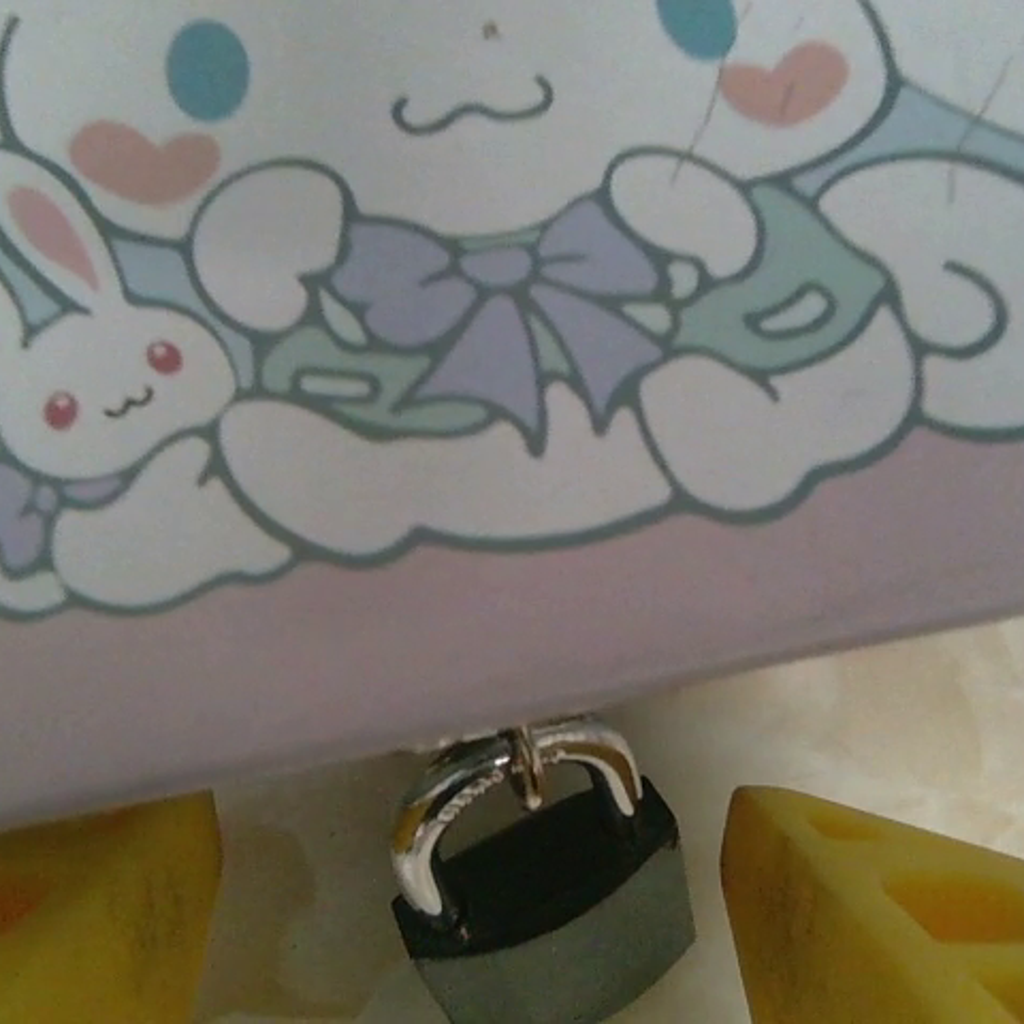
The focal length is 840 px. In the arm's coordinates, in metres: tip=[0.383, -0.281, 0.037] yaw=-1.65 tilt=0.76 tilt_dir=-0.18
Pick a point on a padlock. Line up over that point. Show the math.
Padlock: pixel (557, 918)
Spot straight below the gripper: (473, 825)
Offset right in the picture ≈ 0.009 m
Offset up in the picture ≈ -0.009 m
Picture right, in the arm's axes = (cos(yaw), sin(yaw)) = (cos(-1.65), sin(-1.65)) = (-0.079, -0.997)
Picture up, in the arm's axes = (-sin(yaw), cos(yaw)) = (0.997, -0.079)
Move = offset right × picture right + offset up × picture up = 0.009 × (-0.079, -0.997) + (-0.009) × (0.997, -0.079) = (-0.010, -0.008) m
New position = tip + move = (0.383, -0.281) + (-0.010, -0.008) = (0.373, -0.289) m
Length of the move = √((-0.010)² + (-0.008)²) = 0.013 m
Already lined up (within 0.02 m)? 0.013 < 0.02, so yes
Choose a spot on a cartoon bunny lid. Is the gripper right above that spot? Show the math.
Cartoon bunny lid: pixel (336, 378)
Spot straight below the gripper: (473, 825)
Offset right in the picture ≈ -0.014 m
Offset up in the picture ≈ 0.029 m
Picture right, in the arm's axes = (cos(yaw), sin(yaw)) = (cos(-1.65), sin(-1.65)) = (-0.079, -0.997)
Picture up, in the arm's axes = (-sin(yaw), cos(yaw)) = (0.997, -0.079)
Move = offset right × picture right + offset up × picture up = -0.014 × (-0.079, -0.997) + 0.029 × (0.997, -0.079) = (0.030, 0.012) m
New position = tip + move = (0.383, -0.281) + (0.030, 0.012) = (0.413, -0.269) m
Length of the move = √(0.030² + 0.012²) = 0.032 m
Lined up (within 0.02 m)? 0.032 ≥ 0.02, so no
